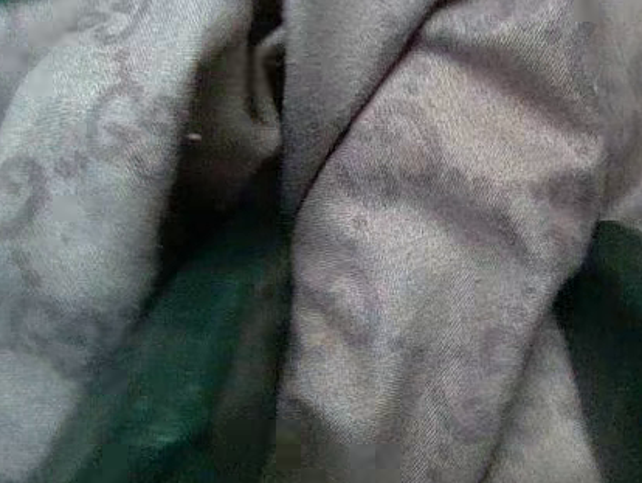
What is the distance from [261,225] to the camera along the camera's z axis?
8.8 centimetres

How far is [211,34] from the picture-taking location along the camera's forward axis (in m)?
0.076

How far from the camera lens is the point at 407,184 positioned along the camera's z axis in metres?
0.082

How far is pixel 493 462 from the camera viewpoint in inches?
3.41

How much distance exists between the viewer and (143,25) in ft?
0.253

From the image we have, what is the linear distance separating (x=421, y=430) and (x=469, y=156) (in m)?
0.036

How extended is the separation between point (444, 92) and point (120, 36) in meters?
0.041

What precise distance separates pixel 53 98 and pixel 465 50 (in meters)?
0.050

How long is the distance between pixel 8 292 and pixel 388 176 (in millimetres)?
47

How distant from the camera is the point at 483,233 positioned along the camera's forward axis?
0.267 ft

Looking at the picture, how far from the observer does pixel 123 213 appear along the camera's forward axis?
72 mm

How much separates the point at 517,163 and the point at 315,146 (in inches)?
1.05

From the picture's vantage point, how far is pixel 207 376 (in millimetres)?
63

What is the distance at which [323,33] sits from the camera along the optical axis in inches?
3.08

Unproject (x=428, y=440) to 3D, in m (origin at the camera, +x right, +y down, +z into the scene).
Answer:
(0.014, 0.025, 0.081)

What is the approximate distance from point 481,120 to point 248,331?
3.9 cm

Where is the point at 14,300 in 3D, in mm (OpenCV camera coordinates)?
(-35, 7, 76)

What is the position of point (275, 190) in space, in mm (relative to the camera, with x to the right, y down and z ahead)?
(-6, -7, 91)
